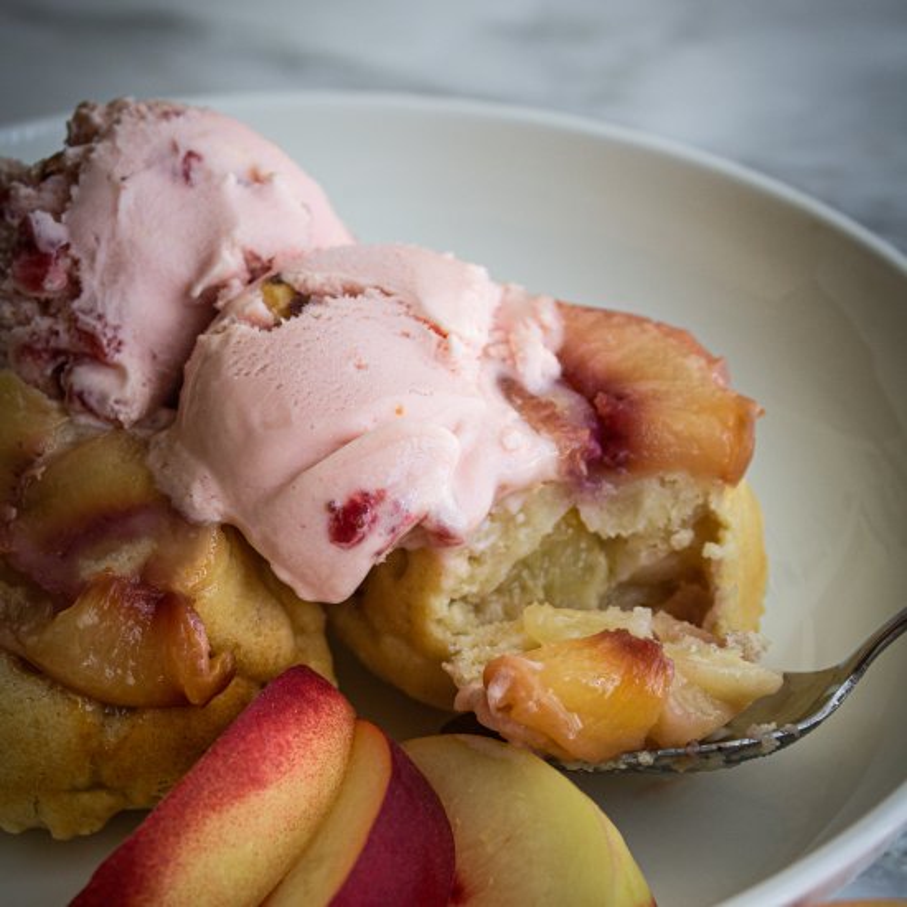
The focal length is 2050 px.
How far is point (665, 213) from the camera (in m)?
0.422
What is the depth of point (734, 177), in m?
0.416
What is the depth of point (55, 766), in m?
0.305
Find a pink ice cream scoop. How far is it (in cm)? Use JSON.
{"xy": [361, 411], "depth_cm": 30.5}
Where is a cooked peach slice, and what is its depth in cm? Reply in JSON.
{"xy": [129, 647], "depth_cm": 29.9}
